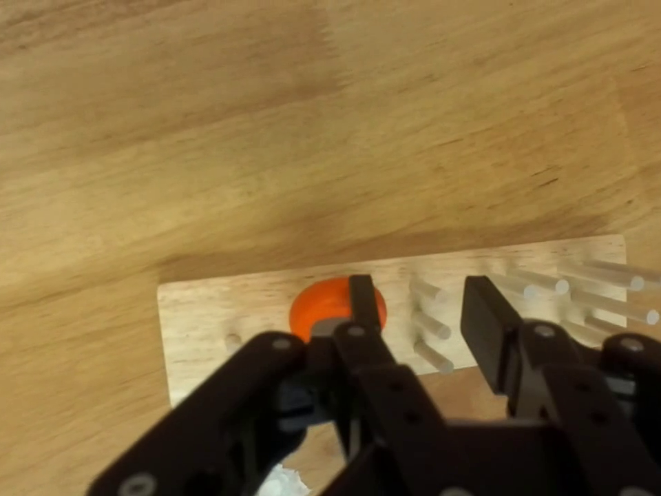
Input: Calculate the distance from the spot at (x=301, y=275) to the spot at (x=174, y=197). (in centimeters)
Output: 6.1 centimeters
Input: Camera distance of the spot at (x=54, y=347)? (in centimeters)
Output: 20.1 centimeters
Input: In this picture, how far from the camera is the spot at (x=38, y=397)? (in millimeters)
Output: 202 millimeters
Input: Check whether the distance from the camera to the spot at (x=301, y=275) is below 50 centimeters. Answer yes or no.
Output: Yes
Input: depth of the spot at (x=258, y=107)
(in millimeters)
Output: 210 millimeters
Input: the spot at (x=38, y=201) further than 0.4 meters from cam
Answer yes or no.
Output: No
